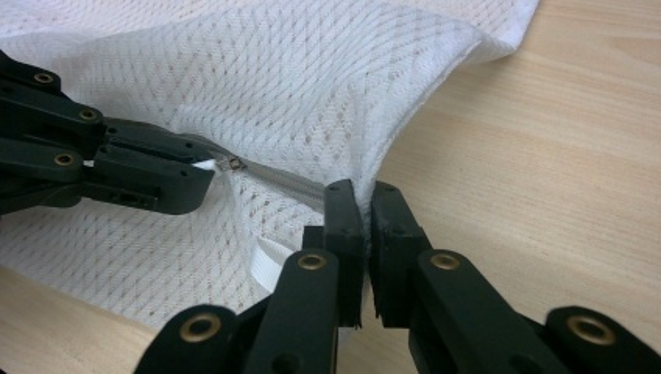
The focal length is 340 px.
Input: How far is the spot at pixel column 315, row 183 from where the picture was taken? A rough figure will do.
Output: roughly 14 centimetres
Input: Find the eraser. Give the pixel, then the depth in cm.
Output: not in view
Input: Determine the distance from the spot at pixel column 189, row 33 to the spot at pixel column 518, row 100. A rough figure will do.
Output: roughly 16 centimetres
